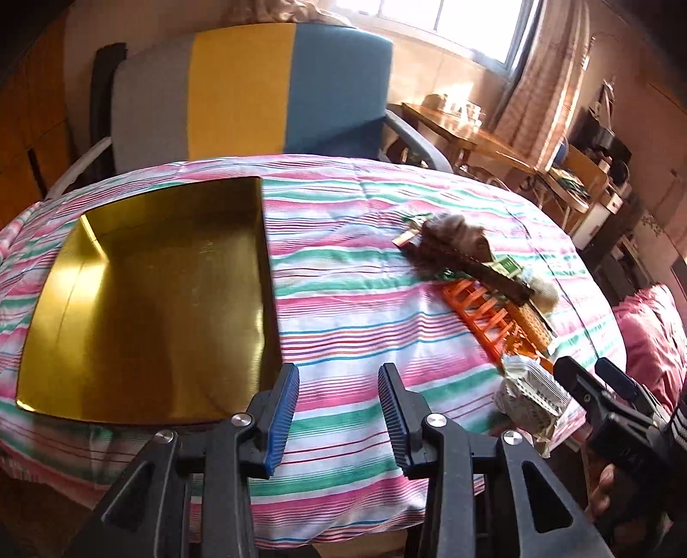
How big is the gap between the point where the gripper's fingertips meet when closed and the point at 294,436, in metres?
0.090

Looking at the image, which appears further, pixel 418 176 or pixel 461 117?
pixel 461 117

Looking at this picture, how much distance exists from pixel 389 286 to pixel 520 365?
0.163 meters

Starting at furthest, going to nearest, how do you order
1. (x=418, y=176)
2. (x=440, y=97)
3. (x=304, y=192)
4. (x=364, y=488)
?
(x=440, y=97)
(x=418, y=176)
(x=304, y=192)
(x=364, y=488)

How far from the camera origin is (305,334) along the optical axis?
0.236 m

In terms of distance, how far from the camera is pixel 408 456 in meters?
0.067

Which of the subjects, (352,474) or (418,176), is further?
(418,176)

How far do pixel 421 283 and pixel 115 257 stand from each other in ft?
1.283

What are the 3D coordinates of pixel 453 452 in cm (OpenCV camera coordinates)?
(3.3, 4.3, 6.0)

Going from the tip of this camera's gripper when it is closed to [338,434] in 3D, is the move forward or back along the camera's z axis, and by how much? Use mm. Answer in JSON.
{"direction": "forward", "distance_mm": 54}

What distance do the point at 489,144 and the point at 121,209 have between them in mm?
1209

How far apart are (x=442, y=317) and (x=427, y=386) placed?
0.283 ft

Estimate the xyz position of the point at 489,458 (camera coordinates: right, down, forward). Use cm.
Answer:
(4.7, 4.9, 6.1)

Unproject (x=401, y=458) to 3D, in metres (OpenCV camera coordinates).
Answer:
(0.020, 0.049, 0.069)

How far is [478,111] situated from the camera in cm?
101.9

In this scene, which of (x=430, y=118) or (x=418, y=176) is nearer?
(x=418, y=176)

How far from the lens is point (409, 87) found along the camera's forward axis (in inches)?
38.90

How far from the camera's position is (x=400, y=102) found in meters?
1.052

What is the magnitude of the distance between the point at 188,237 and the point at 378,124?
90.0 cm

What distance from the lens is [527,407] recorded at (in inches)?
6.67

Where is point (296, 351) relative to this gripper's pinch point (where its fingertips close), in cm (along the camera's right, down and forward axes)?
(-3.6, 1.0, 9.4)

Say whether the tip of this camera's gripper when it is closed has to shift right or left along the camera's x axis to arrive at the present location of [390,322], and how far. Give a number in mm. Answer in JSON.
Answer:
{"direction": "right", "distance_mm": 53}

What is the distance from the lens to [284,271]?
0.903 ft

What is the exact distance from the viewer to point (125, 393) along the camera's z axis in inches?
6.59

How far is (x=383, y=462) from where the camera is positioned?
171 mm

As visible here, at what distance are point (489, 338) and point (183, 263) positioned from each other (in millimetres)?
357

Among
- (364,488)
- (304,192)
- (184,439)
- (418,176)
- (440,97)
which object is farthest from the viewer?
(440,97)
